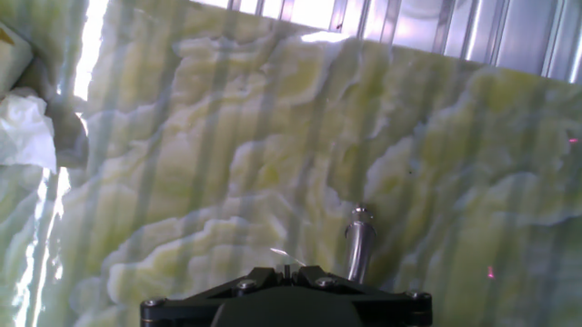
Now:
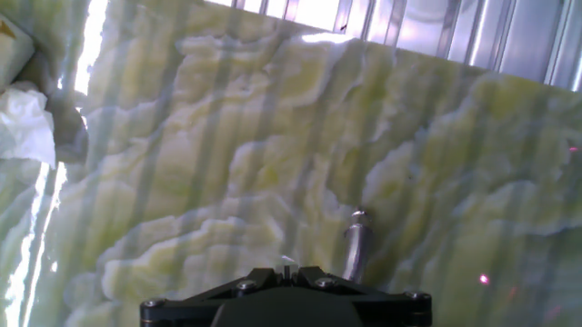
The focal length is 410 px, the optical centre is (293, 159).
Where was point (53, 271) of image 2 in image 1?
[58, 276]
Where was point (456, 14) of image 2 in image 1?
[451, 11]
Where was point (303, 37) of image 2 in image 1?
[300, 37]
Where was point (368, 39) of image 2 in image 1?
[364, 37]
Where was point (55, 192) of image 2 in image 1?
[58, 197]
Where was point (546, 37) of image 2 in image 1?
[540, 30]
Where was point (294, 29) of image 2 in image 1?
[290, 29]
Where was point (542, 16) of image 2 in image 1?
[536, 9]
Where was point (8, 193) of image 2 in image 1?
[10, 200]
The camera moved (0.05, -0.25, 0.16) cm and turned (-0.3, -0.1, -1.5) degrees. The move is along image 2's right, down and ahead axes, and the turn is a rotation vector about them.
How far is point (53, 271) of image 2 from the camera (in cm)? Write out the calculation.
Match in image 1: (58, 276)
Lens distortion: small
Without the rotation = (58, 276) rotated by (0.3, 0.1, 1.5) degrees = (56, 267)
Parallax in y = 267 - 271 = -4 px, too small to triangulate
Depth ≈ 33.5 cm
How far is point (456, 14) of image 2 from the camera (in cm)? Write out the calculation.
Match in image 1: (451, 11)
Lens distortion: small
Without the rotation = (451, 11) rotated by (0.3, 0.1, 1.5) degrees = (456, 13)
Parallax in y = 13 - 14 = -1 px, too small to triangulate
Depth ≈ 31.5 cm
